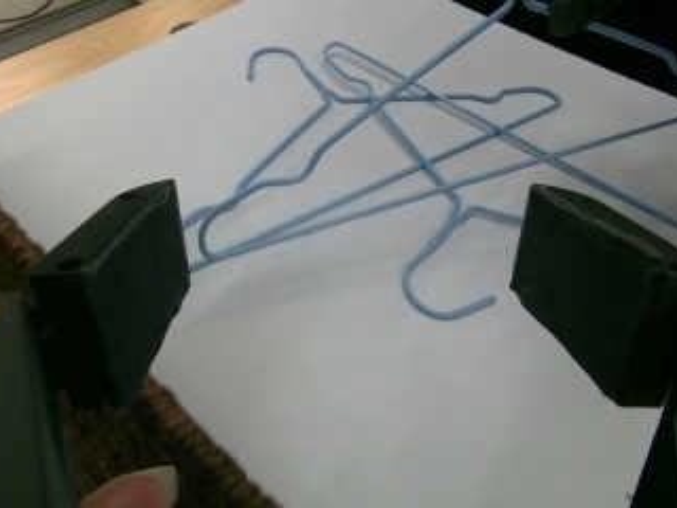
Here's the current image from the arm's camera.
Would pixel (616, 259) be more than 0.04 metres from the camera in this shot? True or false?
True.
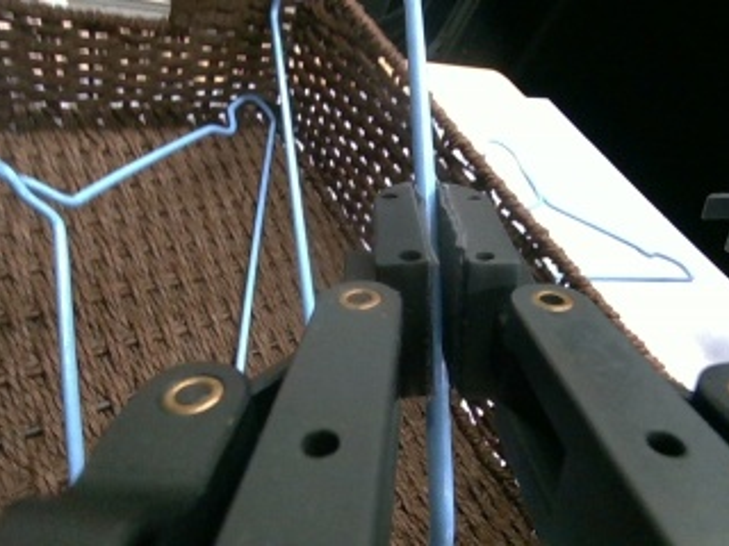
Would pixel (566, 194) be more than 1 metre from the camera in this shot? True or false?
False.
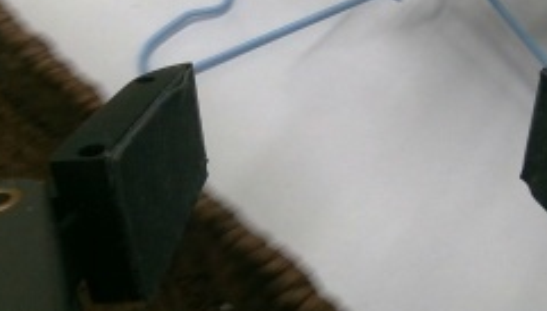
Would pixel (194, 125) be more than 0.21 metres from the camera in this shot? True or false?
False.
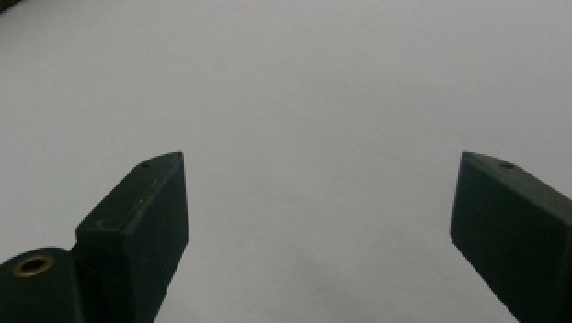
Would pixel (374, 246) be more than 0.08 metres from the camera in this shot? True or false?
True.
